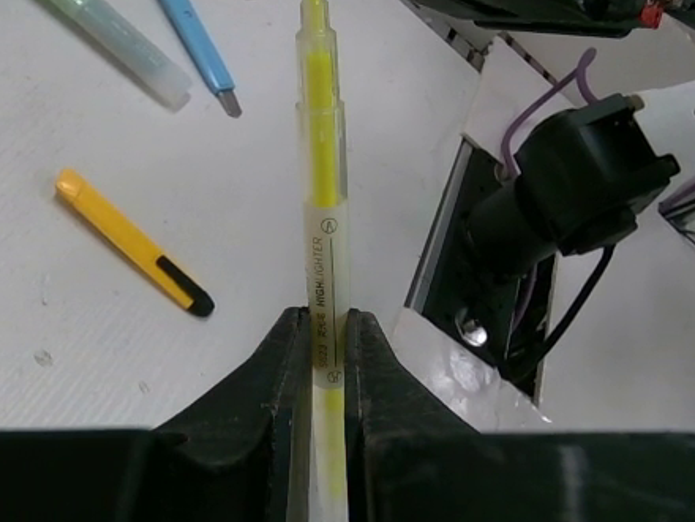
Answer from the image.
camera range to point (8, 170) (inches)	12
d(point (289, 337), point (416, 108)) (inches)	17
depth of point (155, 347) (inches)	12
